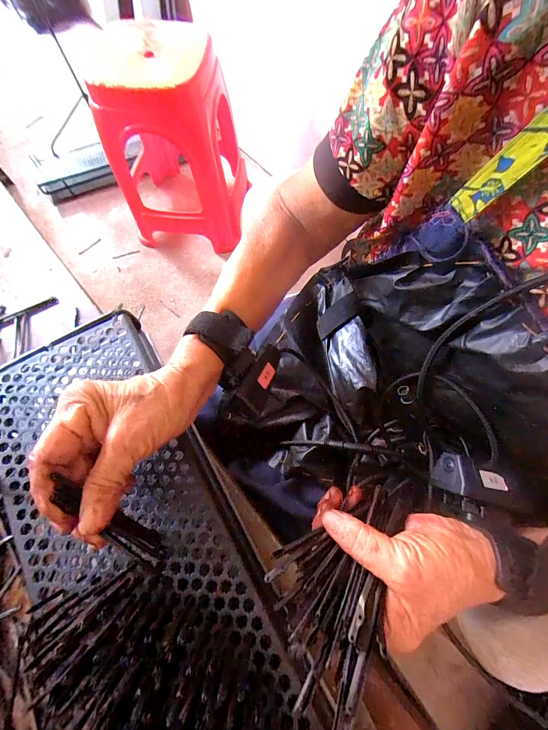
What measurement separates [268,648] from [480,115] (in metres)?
0.351

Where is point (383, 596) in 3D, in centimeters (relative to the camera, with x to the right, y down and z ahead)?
(6.8, 14.4, 17.8)

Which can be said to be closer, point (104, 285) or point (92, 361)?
point (92, 361)

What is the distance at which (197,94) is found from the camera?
0.734m

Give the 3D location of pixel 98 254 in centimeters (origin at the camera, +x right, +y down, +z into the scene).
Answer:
(-66.7, -41.9, 108.7)

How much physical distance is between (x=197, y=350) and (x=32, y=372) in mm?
170

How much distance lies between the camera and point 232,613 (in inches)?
7.97

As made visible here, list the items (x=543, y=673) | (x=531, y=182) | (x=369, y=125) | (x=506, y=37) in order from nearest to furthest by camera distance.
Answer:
(x=506, y=37) < (x=531, y=182) < (x=369, y=125) < (x=543, y=673)

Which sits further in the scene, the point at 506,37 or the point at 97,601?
the point at 97,601

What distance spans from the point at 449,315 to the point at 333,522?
0.571ft

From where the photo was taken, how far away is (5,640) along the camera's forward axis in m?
0.260

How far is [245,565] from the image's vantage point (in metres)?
0.213

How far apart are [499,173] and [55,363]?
0.356 m

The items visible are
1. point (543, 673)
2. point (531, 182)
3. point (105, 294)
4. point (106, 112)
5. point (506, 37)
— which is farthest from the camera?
point (105, 294)

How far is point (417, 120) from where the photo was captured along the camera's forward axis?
6.70 inches

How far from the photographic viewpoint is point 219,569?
21.1cm

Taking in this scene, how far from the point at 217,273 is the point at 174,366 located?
960 mm

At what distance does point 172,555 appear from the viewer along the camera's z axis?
0.213 meters

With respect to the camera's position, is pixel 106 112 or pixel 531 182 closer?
pixel 531 182

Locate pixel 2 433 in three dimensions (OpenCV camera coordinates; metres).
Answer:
(-0.230, 0.058, 0.243)

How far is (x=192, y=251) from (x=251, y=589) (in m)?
1.140

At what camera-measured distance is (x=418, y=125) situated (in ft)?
0.565

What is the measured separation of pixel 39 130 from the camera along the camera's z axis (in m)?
1.299
